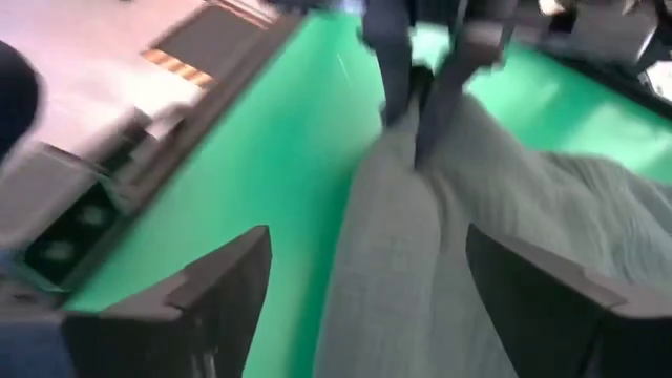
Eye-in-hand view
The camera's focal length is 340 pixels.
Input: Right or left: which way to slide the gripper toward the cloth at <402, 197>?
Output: Right.
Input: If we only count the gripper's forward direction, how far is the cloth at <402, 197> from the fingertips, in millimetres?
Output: Approximately 78 millimetres.
